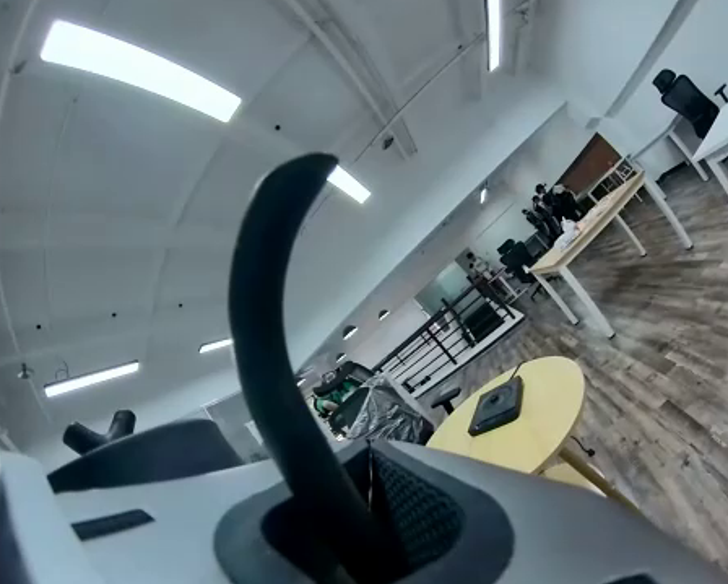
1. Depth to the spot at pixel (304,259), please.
The depth is 528.2 cm.
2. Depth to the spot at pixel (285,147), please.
The depth is 297.6 cm.
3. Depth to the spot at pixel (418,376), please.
The depth is 504.0 cm.
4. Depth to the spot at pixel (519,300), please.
The depth is 516.5 cm.
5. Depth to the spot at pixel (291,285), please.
The depth is 565.1 cm.
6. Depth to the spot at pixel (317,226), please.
The depth is 477.3 cm.
